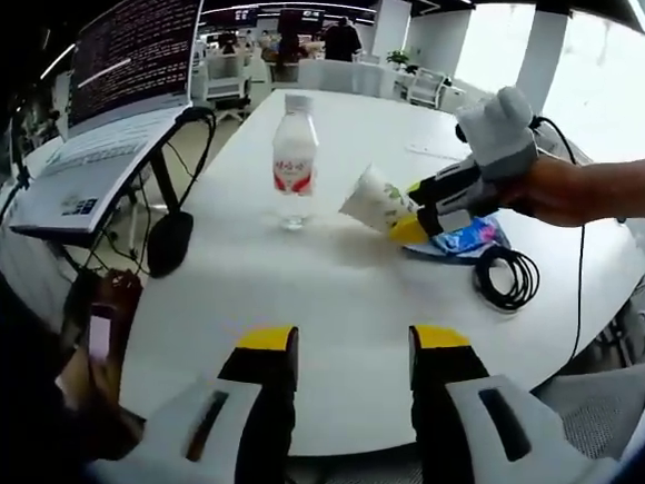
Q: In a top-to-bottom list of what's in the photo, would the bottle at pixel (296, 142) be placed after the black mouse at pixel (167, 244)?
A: no
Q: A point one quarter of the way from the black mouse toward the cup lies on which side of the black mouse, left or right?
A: right
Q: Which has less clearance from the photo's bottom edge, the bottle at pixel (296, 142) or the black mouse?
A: the black mouse
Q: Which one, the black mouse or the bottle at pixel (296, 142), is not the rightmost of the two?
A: the black mouse
